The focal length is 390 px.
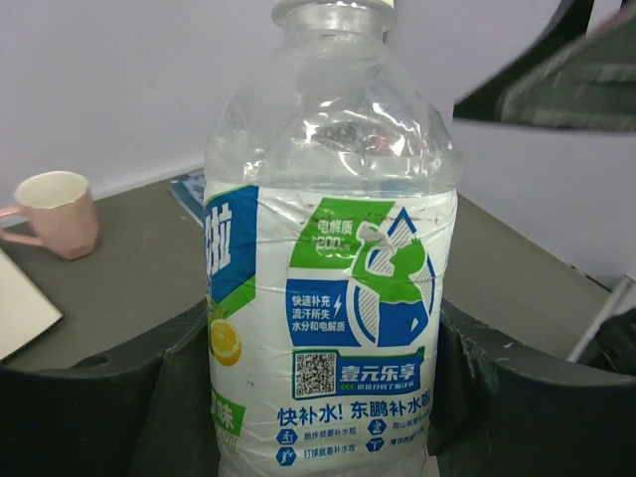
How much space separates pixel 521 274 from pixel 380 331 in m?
0.729

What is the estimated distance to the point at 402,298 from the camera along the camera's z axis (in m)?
0.083

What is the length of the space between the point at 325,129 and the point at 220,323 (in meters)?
0.048

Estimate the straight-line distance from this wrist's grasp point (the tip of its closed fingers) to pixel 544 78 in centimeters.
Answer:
14.2

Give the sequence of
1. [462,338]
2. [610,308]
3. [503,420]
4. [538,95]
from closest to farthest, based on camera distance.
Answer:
[503,420] < [462,338] < [538,95] < [610,308]

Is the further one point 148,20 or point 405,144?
point 148,20

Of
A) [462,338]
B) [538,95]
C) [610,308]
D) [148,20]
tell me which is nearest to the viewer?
[462,338]

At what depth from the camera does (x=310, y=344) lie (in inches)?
3.19

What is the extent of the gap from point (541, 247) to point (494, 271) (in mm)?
158

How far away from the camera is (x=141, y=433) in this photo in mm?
68

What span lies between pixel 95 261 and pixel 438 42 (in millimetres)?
808

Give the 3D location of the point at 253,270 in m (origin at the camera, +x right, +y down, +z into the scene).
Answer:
(-0.014, 0.006, 0.079)

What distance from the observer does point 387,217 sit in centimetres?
8.0

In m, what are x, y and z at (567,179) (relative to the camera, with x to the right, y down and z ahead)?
(0.482, -0.118, 0.757)

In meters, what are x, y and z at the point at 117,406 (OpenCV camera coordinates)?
(-0.032, 0.026, 0.060)

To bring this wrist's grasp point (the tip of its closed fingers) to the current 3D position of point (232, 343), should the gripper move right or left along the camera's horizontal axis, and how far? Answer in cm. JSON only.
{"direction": "left", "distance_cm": 2.1}

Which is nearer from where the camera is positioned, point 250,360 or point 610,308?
point 250,360

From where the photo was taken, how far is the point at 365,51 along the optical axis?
9.5cm

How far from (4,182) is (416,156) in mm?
735

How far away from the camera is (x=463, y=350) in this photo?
0.279 ft

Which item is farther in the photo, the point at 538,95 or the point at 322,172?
the point at 538,95

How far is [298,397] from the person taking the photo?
0.272 ft

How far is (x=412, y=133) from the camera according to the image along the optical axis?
0.287 ft

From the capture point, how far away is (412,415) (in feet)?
0.295

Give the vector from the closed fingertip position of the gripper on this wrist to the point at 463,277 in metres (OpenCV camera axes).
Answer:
(0.248, 0.049, 0.537)

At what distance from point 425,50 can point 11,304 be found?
0.906 metres

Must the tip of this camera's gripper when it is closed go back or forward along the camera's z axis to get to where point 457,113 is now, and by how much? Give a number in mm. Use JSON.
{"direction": "forward", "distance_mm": 114}
